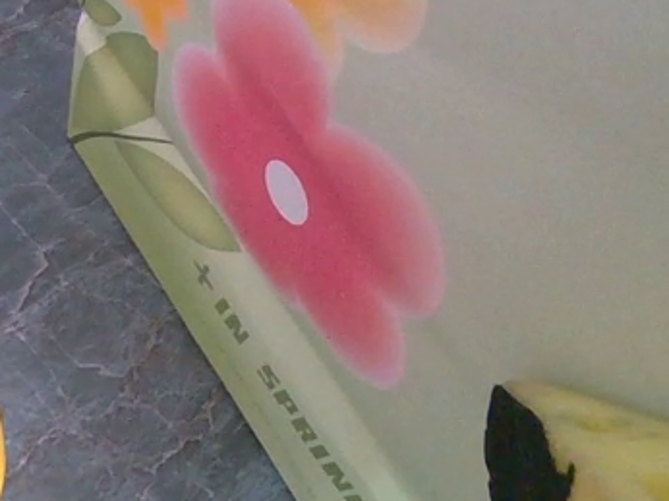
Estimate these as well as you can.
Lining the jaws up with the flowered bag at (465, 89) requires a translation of 2.6 cm to the right and 3.9 cm up.
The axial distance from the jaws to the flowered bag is 1.4 cm.
